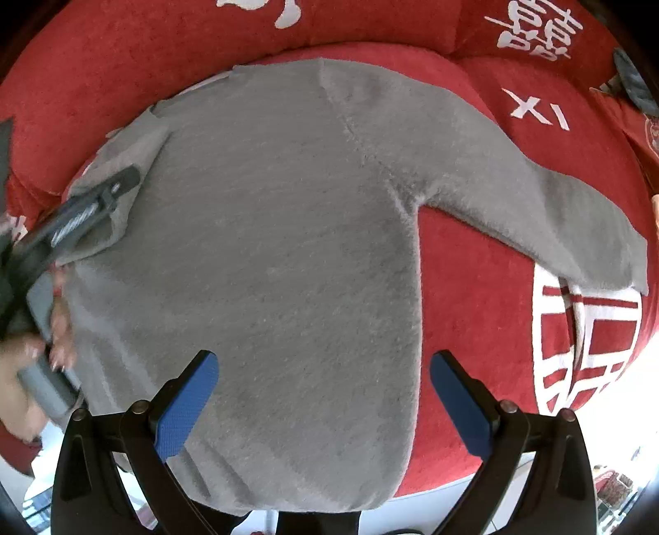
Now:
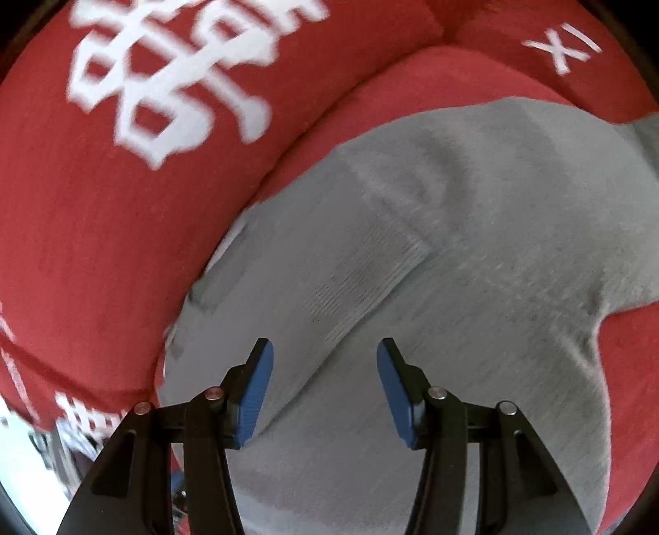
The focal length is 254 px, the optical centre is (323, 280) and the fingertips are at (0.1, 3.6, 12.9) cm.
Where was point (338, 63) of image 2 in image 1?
[360, 19]
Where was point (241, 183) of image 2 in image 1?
[251, 47]
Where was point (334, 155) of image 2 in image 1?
[316, 61]
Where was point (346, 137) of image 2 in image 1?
[331, 57]
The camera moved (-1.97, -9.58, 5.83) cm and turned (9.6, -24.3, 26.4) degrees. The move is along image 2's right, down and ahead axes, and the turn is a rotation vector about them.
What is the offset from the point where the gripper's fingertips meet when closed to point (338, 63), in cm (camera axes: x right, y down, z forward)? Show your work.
Same point in image 1: (360, 19)
Lens distortion: too large to triangulate
Depth ~ 15.0 cm
Right of the camera ~ 1.3 cm
Down from the camera ~ -17.6 cm
Offset = (right, down, depth) - fingertips = (1.3, -17.6, 15.0) - (0.1, 3.6, 12.9) = (1.2, -21.2, 2.1) cm
Is that point where the fingertips would close? no
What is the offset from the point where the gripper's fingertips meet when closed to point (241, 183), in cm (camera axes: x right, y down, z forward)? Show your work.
Same point in image 1: (251, 47)
Lens distortion: too large to triangulate
Depth ~ 19.8 cm
Right of the camera ~ -7.0 cm
Down from the camera ~ -8.3 cm
Offset = (right, down, depth) - fingertips = (-7.0, -8.3, 19.8) - (0.1, 3.6, 12.9) = (-7.1, -11.9, 6.9) cm
Is that point where the fingertips would close? no
